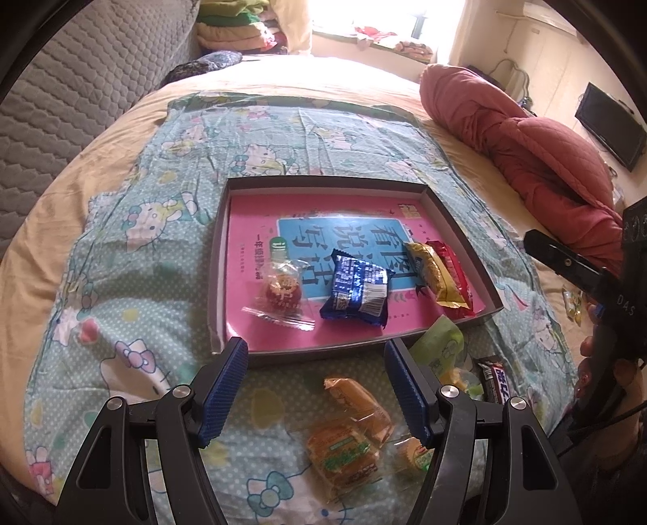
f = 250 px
**Does the camera see the point at (x=392, y=410) from a shorter distance than the point at (x=211, y=184)? (Y/N)**
Y.

**between the point at (x=218, y=295) and the point at (x=448, y=466) which is further from camera**
The point at (x=218, y=295).

**From where the camera sits, does the point at (x=254, y=69) lie nearer than the point at (x=123, y=324)? (Y/N)**
N.

**How far does the camera sit from the point at (x=493, y=265)? Measure in meters.**
0.329 meters.

